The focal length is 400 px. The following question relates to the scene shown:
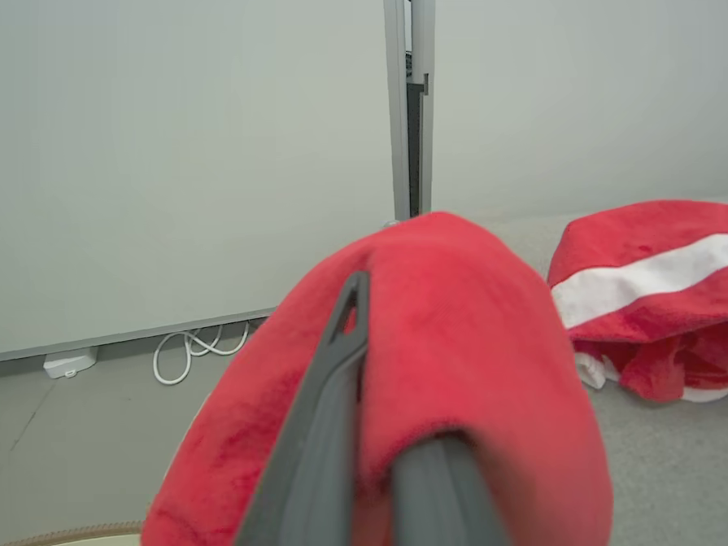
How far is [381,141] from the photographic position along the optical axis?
0.67 meters

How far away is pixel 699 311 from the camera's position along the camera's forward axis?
20.4cm

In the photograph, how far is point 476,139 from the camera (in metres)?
0.69

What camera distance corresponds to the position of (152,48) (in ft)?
1.80

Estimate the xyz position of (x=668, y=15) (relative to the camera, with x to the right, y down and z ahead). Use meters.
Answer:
(0.504, -0.427, 0.608)

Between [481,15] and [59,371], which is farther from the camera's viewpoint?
[59,371]

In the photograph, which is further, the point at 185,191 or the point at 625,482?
the point at 185,191

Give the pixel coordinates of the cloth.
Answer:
(477, 356)

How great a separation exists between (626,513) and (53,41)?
2.582ft

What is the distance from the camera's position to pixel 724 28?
628 mm

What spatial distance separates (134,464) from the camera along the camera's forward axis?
651 mm

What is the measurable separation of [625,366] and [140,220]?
2.360 feet

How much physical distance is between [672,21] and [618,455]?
2.458ft

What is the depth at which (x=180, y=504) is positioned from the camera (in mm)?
113

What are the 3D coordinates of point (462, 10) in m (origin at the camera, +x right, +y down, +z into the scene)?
(0.147, -0.393, 0.574)

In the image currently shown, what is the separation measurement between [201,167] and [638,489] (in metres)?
0.67

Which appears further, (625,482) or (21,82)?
(21,82)

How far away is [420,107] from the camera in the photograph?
0.65 metres
